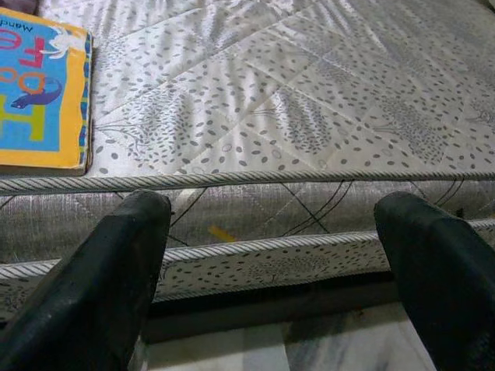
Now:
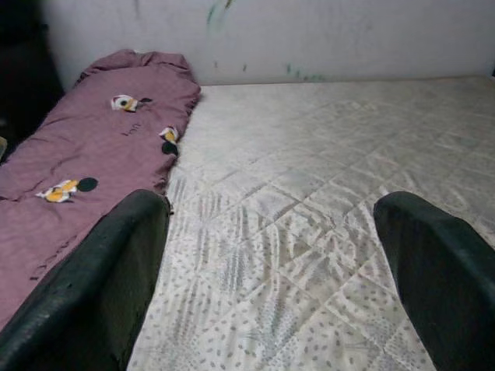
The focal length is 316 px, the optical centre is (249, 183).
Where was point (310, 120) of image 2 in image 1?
out of view
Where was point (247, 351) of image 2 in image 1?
[186, 48]
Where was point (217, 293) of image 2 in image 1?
[144, 8]
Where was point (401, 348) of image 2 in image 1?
[335, 58]
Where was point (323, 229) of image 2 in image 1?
out of view
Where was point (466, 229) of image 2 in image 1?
on the gripper
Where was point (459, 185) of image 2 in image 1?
out of view
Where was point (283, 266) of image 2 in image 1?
[218, 0]
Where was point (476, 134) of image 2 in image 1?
out of view
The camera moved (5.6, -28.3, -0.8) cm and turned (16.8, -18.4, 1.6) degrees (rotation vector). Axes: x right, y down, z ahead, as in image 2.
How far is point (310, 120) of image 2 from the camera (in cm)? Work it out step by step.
In image 1: out of view, so can't triangulate
Depth by eye: about 103.0 cm
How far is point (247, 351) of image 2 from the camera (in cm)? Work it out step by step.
In image 1: (186, 48)
Lens distortion: small
Corrected for the turn = (186, 48) rotated by (-16.8, 18.4, -1.6) degrees = (288, 150)
Parallax in y = 150 - 351 = -201 px
Pixels from centre = 150 - 183 = -33 px
Depth = (focal length * move down - pixels from centre * move ahead) / parallax = (316 * (-28.3) - (-33) * (-0.8)) / (-201) = (-8942.8 - 26.4) / (-201) = -8969.2 / (-201) = 44.6 cm
